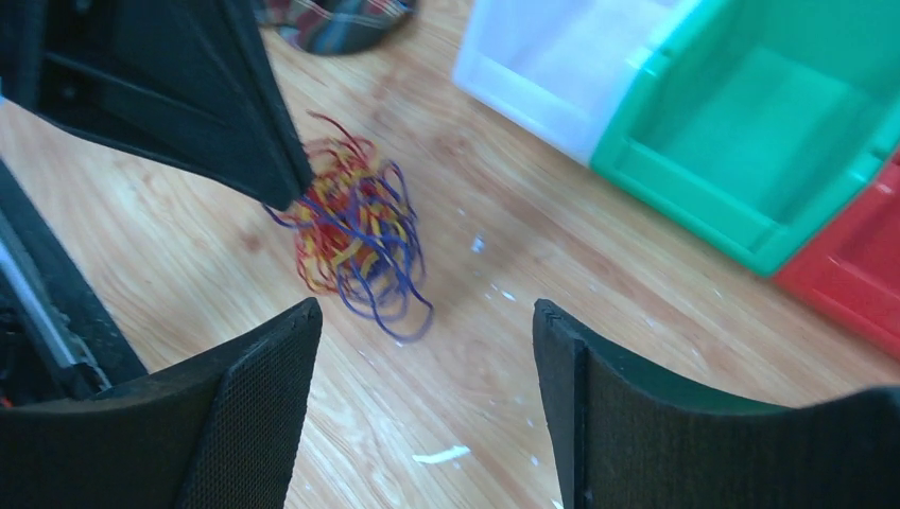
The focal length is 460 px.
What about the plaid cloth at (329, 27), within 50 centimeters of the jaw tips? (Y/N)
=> Y
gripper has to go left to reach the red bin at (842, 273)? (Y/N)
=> N
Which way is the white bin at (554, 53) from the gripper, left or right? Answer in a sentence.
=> To line up with the white bin at (554, 53), the gripper must shift right.
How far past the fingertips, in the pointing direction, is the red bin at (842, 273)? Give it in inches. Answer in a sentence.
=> Counting only the direction the gripper points, the red bin at (842, 273) is ahead of the jaw tips by 2.3 inches.
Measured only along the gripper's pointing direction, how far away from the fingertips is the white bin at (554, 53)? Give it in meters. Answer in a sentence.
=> The fingertips would draw even with the white bin at (554, 53) after a forward move of 0.275 meters.
